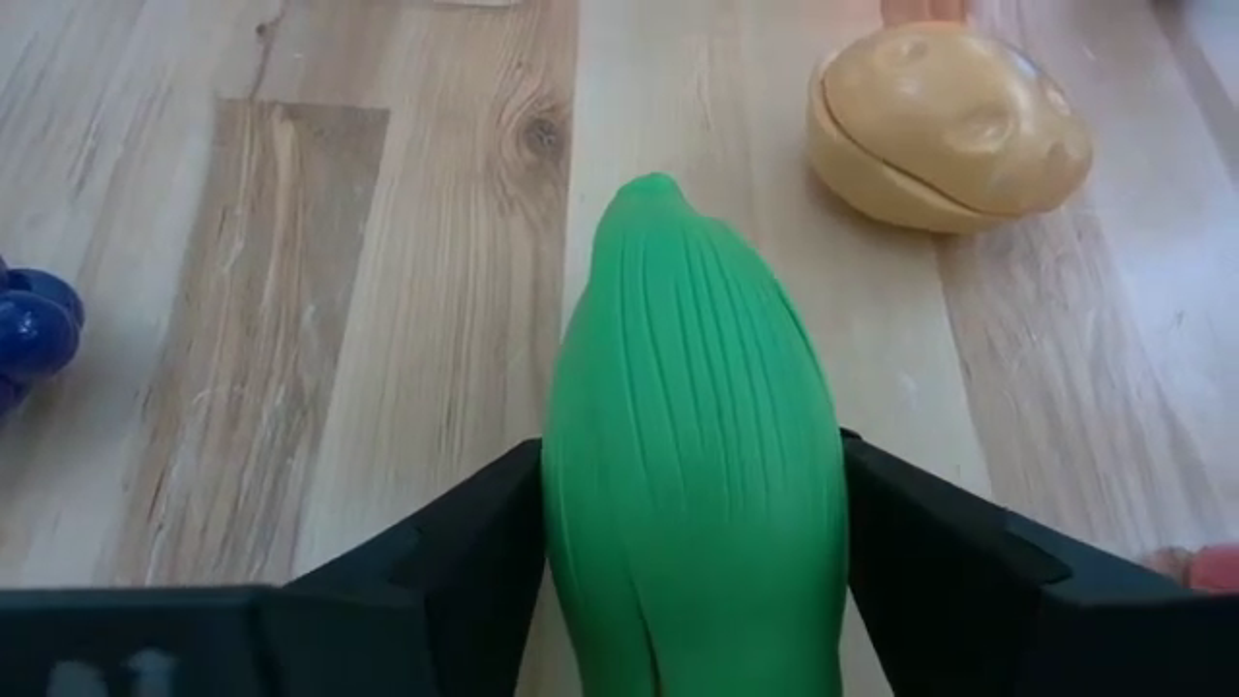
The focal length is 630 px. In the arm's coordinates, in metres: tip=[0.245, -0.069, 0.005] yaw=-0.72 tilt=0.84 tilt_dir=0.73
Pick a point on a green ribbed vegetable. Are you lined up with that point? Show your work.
Green ribbed vegetable: at (690, 455)
Spot straight below the gripper: (683, 465)
Gap right in the image ~ -0.005 m
Gap up in the image ~ -0.007 m
Image right, in the arm's axes = (cos(yaw), sin(yaw)) = (cos(-0.72), sin(-0.72)) = (0.752, -0.659)
Image up, in the arm's axes = (-sin(yaw), cos(yaw)) = (0.659, 0.752)
Move = gap right * image right + gap up * image up = -0.005 * (0.752, -0.659) + (-0.007) * (0.659, 0.752) = (-0.008, -0.002) m
Target = tip + move = (0.245, -0.069) + (-0.008, -0.002) = (0.237, -0.071) m
Length of the move = sqrt((-0.008)**2 + (-0.002)**2) = 0.008 m
Lined up (within 0.02 m)? 0.008 < 0.02, so yes
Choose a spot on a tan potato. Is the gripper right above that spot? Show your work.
Tan potato: at (947, 126)
Spot straight below the gripper: (683, 465)
Gap right in the image ~ 0.051 m
Gap up in the image ~ 0.063 m
Image right, in the arm's axes = (cos(yaw), sin(yaw)) = (cos(-0.72), sin(-0.72)) = (0.752, -0.659)
Image up, in the arm's axes = (-sin(yaw), cos(yaw)) = (0.659, 0.752)
Move = gap right * image right + gap up * image up = 0.051 * (0.752, -0.659) + 0.063 * (0.659, 0.752) = (0.080, 0.014) m
Target = tip + move = (0.245, -0.069) + (0.080, 0.014) = (0.325, -0.055) m
Length of the move = sqrt(0.080**2 + 0.014**2) = 0.081 m
Lined up (within 0.02 m)? 0.081 >= 0.02, so no
